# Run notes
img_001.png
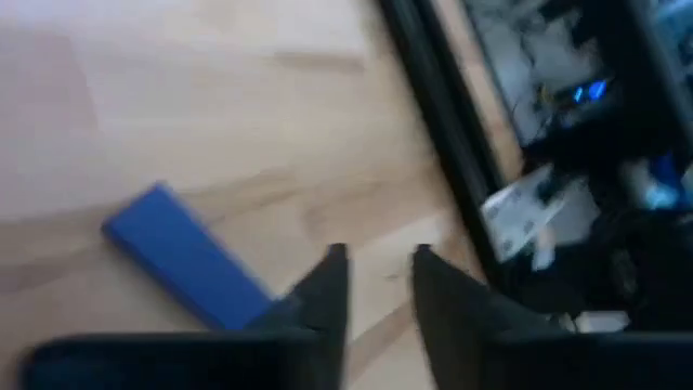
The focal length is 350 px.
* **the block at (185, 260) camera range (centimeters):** 13.6
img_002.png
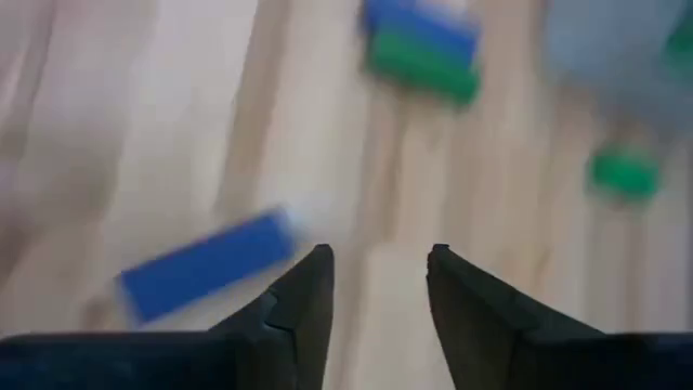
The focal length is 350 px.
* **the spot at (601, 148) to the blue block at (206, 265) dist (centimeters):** 30.2
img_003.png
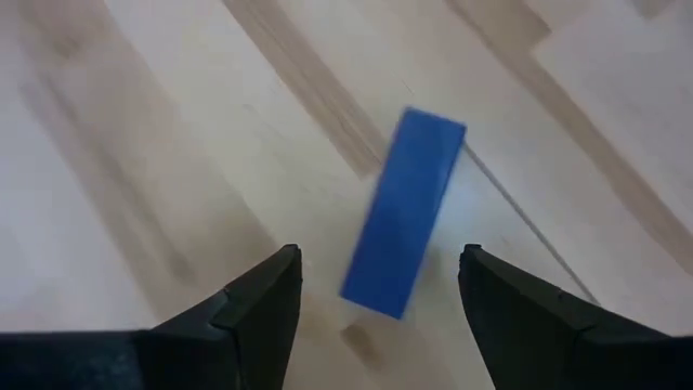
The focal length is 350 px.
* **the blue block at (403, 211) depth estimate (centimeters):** 14.4
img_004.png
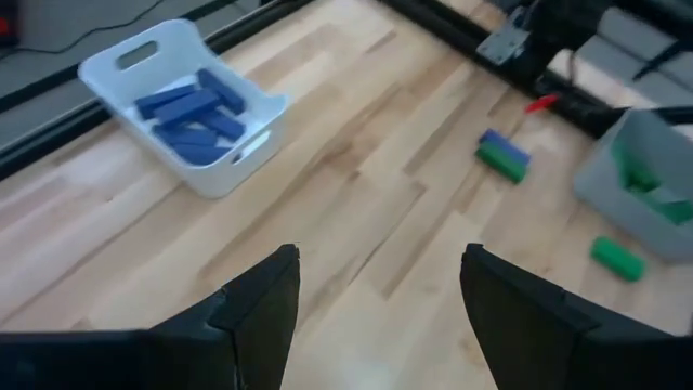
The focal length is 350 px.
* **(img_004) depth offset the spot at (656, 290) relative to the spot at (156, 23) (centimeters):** -125.0
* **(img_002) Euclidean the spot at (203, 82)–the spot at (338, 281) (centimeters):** 12.4
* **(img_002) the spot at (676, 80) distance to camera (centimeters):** 29.8
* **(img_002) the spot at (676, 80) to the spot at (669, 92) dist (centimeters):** 1.0
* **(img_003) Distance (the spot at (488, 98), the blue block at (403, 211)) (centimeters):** 6.0
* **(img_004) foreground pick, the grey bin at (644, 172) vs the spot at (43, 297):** spot at (43, 297)
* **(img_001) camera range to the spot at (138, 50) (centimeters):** 16.0
